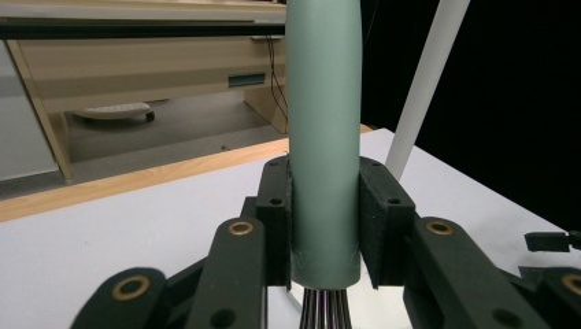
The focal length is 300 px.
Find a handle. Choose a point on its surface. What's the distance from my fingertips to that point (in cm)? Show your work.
Where the fingertips would meet: pixel (316, 184), depth ≈ 11.4 cm
Handle: pixel (324, 137), depth ≈ 8.9 cm
Forward = object depth − fingertip depth = 8.9 − 11.4 = -2.5 cm
Right of the fingertips ≈ 0.0 cm
Down from the fingertips ≈ -1.6 cm
Distance = √(forward² + right² + down²) = √((-2.5)² + 0.0² + (-1.6)²) = 3.0 cm
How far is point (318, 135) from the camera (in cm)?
8.9
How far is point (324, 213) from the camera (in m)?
0.091
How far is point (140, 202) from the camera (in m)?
0.405
